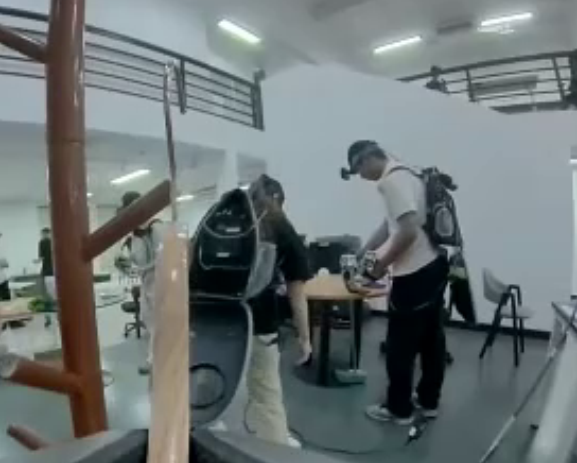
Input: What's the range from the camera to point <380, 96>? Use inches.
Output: roughly 175.3 inches
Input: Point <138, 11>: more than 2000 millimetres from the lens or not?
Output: yes
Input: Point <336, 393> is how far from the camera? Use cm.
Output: roughly 244.5 centimetres
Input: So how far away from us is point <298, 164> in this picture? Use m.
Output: roughly 5.087 metres
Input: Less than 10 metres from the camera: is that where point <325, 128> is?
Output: yes
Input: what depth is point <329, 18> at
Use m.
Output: roughly 6.216 metres
